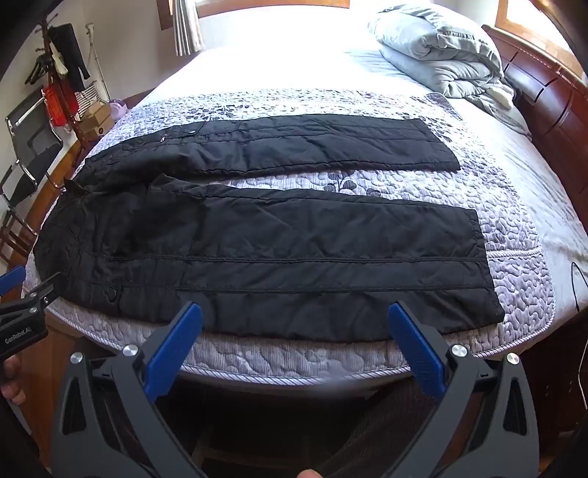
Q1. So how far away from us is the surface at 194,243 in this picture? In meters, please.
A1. ~0.282 meters

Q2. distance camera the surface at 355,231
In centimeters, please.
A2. ~29.6 centimeters

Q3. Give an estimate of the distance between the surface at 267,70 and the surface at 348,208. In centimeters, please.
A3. ~82.9 centimeters

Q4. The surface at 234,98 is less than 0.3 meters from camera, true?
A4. no

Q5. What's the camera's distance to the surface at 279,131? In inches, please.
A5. ~16.3 inches

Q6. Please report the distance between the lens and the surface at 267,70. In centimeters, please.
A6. ~75.2 centimeters

